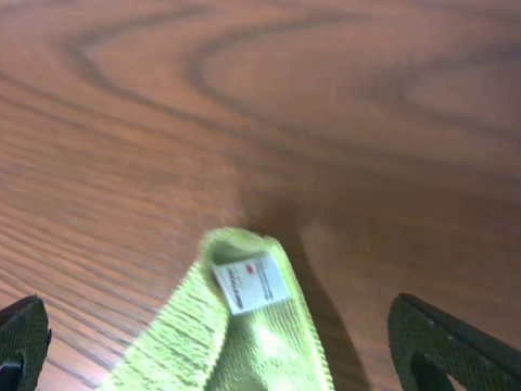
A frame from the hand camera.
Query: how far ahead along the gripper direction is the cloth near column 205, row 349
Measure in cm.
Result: 3.0 cm
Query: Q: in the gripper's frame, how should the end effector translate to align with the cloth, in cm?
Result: 0.3 cm left, then 4.3 cm down
